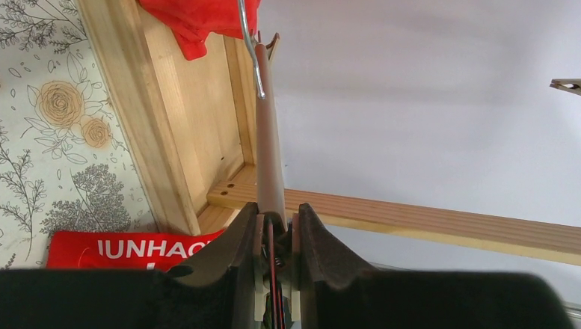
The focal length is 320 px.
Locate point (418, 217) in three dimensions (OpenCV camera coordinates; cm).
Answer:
(15.6, 6.5, 39.5)

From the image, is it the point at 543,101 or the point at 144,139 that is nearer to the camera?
the point at 144,139

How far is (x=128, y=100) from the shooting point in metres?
0.302

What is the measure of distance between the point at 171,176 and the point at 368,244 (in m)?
0.707

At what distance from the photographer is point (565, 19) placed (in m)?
0.443

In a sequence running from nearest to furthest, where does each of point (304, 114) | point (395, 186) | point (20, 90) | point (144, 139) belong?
point (20, 90)
point (144, 139)
point (304, 114)
point (395, 186)

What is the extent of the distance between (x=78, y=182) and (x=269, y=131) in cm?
21.8

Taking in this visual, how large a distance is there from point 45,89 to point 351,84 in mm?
477

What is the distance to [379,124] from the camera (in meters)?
0.643

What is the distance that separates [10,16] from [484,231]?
0.480 metres

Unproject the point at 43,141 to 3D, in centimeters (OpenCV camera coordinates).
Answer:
(-20.0, -1.9, 25.5)

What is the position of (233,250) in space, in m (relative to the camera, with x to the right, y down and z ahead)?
(-0.016, 0.024, 0.090)

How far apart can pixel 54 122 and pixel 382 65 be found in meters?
0.484

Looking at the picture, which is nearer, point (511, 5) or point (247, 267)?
point (247, 267)

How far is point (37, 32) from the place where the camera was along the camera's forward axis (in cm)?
24.2

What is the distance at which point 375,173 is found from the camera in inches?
28.72

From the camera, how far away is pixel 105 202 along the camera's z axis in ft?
1.038

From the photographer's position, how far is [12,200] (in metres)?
0.237

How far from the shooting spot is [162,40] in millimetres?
359

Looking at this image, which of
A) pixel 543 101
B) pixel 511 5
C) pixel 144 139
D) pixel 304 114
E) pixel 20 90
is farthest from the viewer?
pixel 304 114

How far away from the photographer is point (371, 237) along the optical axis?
2.937ft

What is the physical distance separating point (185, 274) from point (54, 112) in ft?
0.870
